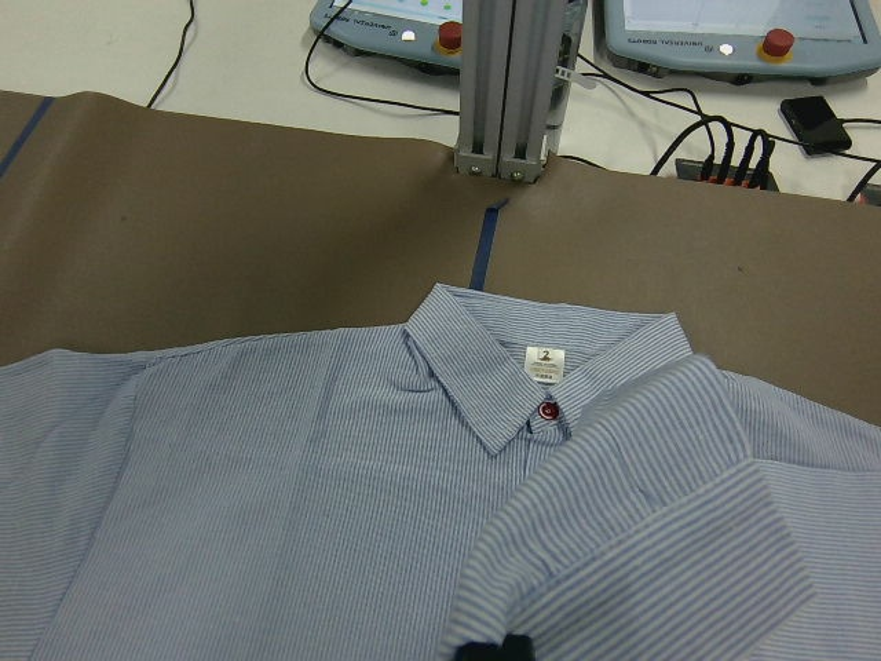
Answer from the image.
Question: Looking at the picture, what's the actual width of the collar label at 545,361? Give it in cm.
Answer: 2.6 cm

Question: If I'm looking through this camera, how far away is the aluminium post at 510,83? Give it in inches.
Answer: 16.6 in

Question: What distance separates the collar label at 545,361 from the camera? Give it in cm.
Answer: 42.5 cm

